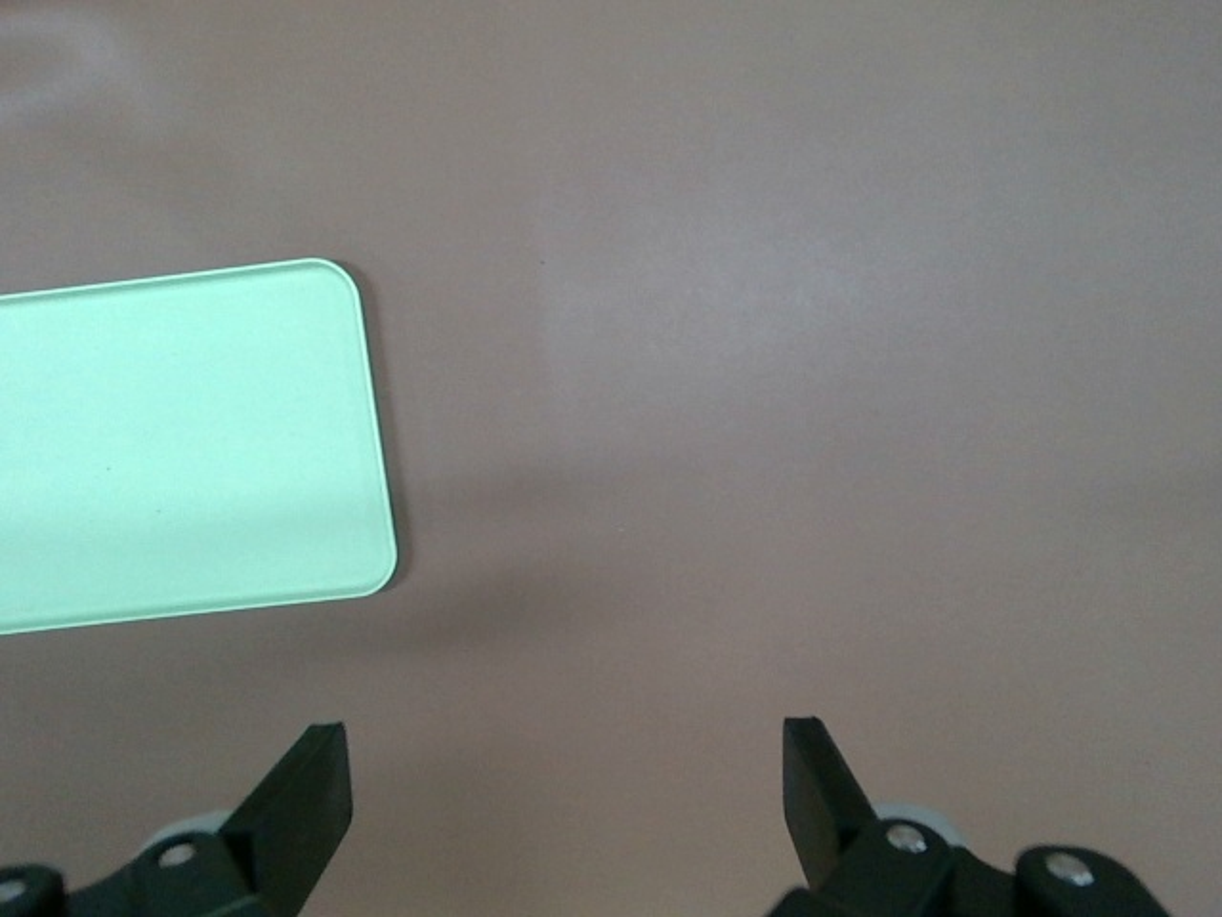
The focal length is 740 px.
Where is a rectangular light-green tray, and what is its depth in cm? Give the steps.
Location: (193, 469)
Opposite edges: (165, 278), (200, 612)
Size in pixels = √((200 − 165)² + (612 − 278)²) = 336 px
Real size ≈ 26.8 cm
Distance from the camera = focal length × real size / size in pixels = 740 × 26.8 / 336 = 59.0 cm
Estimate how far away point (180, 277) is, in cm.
56.6
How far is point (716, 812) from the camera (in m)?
0.615
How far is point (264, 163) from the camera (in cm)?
55.9
